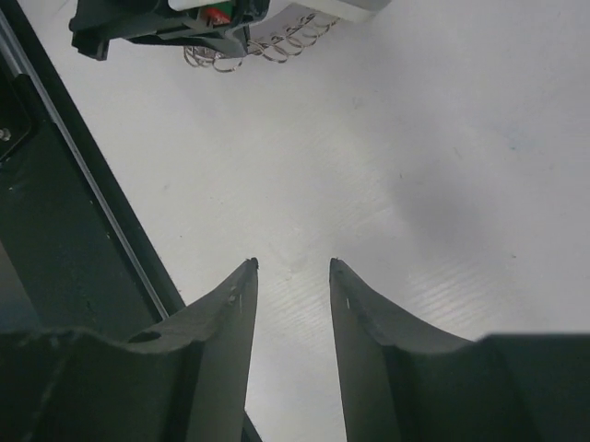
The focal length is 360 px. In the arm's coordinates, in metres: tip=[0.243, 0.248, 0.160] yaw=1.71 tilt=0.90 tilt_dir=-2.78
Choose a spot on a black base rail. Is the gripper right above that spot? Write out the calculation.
Black base rail: pixel (55, 184)
Going straight down, the gripper lands at: (345, 243)
Gap right in the image ≈ -0.301 m
Gap up in the image ≈ 0.058 m
Image right, in the arm's axes = (cos(yaw), sin(yaw)) = (cos(1.71), sin(1.71)) = (-0.139, 0.990)
Image up, in the arm's axes = (-sin(yaw), cos(yaw)) = (-0.990, -0.139)
Move = gap right * image right + gap up * image up = -0.301 * (-0.139, 0.990) + 0.058 * (-0.990, -0.139) = (-0.016, -0.306) m
Goal = tip + move = (0.243, 0.248) + (-0.016, -0.306) = (0.227, -0.058) m
Length of the move = sqrt((-0.016)^2 + (-0.306)^2) = 0.306 m
Lined up (within 0.02 m)? 0.306 >= 0.02, so no
